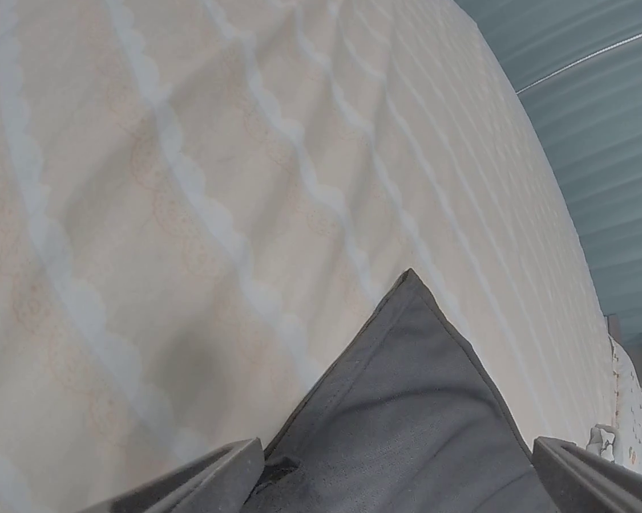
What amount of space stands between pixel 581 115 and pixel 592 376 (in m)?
1.143

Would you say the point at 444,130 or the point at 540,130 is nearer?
the point at 444,130

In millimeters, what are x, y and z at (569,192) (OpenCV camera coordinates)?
(1177, -362, 1123)

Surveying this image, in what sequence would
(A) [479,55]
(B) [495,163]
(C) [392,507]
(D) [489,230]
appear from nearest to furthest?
(C) [392,507], (D) [489,230], (B) [495,163], (A) [479,55]

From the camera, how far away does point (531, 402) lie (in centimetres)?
30.9

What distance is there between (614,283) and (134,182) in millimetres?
1904

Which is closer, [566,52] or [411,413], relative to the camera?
[411,413]

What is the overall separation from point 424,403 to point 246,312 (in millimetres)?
144

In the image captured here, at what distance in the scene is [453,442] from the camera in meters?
0.197

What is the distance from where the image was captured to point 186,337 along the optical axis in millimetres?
137

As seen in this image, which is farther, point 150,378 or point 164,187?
point 164,187

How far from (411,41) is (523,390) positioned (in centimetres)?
55.1

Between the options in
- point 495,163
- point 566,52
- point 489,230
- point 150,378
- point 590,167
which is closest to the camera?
point 150,378

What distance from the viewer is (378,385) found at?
0.180 metres

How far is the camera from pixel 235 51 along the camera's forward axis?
20.3cm

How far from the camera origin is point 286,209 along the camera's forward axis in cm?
19.0

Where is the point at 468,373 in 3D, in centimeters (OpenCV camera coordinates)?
(13.0, 10.5, 23.1)

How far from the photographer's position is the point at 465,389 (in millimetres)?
223

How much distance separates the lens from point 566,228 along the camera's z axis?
2.587ft

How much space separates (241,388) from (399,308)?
12.6 cm

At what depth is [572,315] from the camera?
1.807ft

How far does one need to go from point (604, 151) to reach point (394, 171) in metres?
1.418

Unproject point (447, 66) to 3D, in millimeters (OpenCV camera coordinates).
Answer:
(213, -364, 480)
